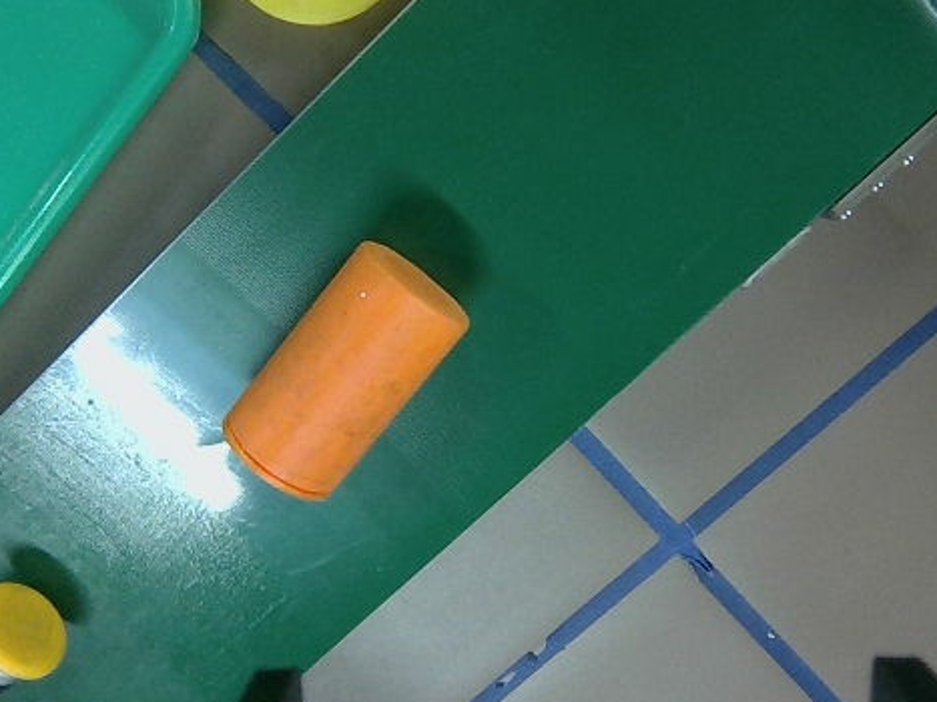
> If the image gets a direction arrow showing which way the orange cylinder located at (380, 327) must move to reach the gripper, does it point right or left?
right
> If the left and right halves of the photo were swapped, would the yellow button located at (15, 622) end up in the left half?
no
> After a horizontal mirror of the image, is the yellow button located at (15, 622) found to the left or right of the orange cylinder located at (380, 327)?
right
